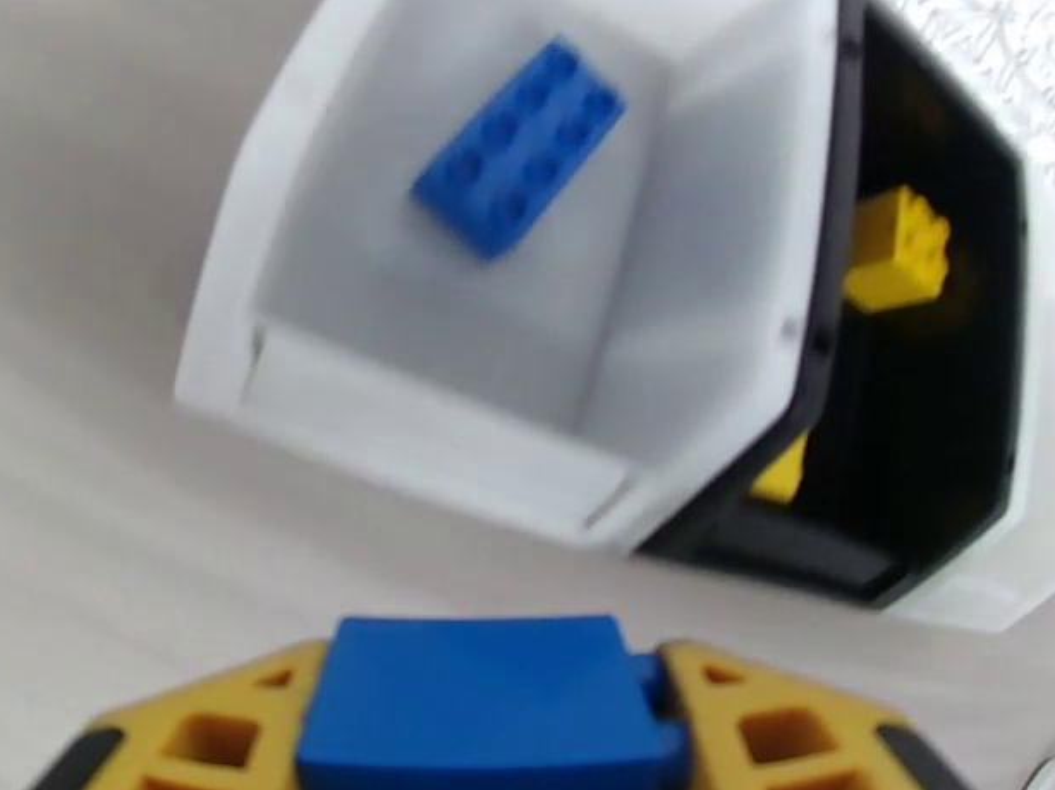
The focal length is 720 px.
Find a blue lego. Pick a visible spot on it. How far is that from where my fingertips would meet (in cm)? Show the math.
Where the fingertips would meet: at (502, 682), depth ~ 9.0 cm
Blue lego: at (504, 167), depth ~ 19.1 cm
Ahead = object depth - fingertip depth = 19.1 - 9.0 = 10.1 cm
Right of the fingertips ~ 0.3 cm
Down from the fingertips ~ -9.2 cm
Straight-line distance = sqrt(ahead**2 + right**2 + down**2) = sqrt(10.1**2 + 0.3**2 + (-9.2)**2) = 13.7 cm
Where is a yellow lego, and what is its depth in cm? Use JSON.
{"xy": [901, 239], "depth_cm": 22.6}
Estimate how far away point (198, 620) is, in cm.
16.9
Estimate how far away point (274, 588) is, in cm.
17.8
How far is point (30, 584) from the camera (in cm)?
15.3
